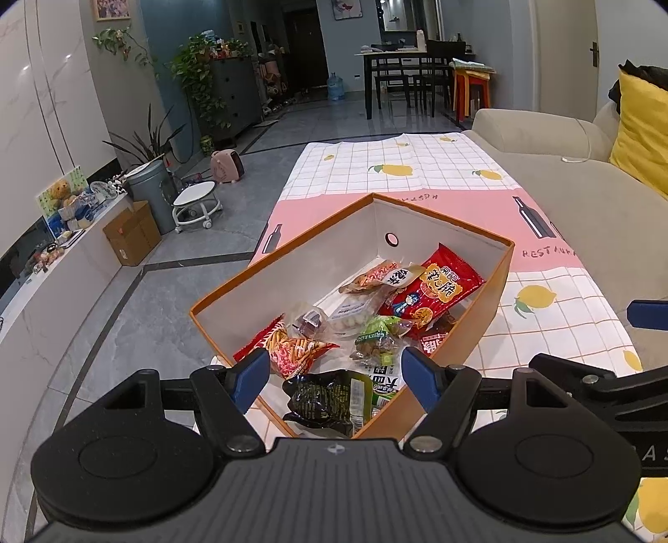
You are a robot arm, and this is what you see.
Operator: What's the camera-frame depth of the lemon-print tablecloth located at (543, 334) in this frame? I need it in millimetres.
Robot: 335mm
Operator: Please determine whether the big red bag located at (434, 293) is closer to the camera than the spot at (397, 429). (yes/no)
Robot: no
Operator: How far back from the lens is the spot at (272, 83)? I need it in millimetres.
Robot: 4314mm
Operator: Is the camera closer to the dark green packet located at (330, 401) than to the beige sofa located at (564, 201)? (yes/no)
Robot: yes
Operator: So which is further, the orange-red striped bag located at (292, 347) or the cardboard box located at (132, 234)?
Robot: the cardboard box
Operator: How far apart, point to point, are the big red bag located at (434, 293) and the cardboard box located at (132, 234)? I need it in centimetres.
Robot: 154.0cm
